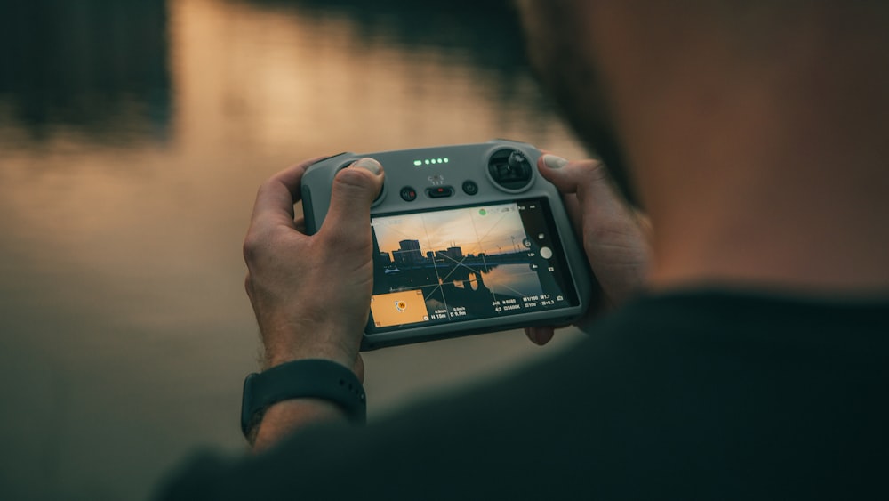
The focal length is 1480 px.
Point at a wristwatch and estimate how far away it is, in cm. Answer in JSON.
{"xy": [302, 387], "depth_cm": 69.7}
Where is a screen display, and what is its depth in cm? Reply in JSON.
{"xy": [466, 264], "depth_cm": 89.4}
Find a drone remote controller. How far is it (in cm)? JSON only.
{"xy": [462, 241], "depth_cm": 90.1}
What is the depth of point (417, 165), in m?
0.923
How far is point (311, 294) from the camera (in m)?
0.775
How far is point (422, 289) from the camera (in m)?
0.875
